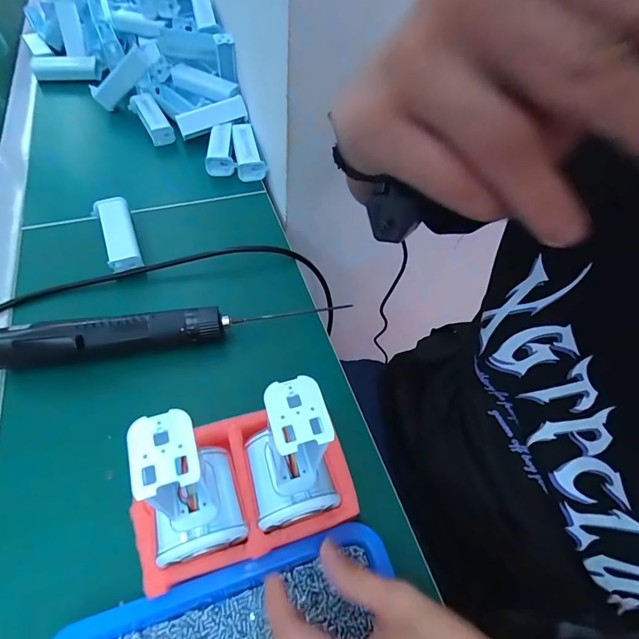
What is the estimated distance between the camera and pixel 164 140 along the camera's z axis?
560 millimetres

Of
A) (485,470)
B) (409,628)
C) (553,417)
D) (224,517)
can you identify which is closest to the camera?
(409,628)

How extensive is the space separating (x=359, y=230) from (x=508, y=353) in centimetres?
26.5

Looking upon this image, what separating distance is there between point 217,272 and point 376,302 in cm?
25.8

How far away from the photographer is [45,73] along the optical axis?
651 mm

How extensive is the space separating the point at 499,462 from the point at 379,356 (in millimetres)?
281

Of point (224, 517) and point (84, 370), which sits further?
point (84, 370)

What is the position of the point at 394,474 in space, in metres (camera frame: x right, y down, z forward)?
(0.072, 0.151, 0.377)

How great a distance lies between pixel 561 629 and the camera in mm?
238

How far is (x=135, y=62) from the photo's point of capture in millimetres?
577

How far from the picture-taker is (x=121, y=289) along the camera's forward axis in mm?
409

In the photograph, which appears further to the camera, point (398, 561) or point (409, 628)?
point (398, 561)

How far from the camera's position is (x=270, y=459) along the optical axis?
252mm

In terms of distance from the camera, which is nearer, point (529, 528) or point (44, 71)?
point (529, 528)

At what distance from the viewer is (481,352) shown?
0.332m

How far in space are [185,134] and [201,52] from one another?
6.26 inches

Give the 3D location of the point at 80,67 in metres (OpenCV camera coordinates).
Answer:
(-0.429, -0.452, 0.661)

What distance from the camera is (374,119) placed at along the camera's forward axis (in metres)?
0.116

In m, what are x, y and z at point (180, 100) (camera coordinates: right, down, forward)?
(-0.217, -0.342, 0.583)

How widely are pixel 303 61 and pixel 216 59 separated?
0.336 metres

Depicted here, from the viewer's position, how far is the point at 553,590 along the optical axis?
0.948 ft

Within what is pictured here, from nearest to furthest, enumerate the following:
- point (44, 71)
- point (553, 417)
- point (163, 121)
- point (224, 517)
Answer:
point (224, 517)
point (553, 417)
point (163, 121)
point (44, 71)

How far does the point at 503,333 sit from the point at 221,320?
0.811 ft
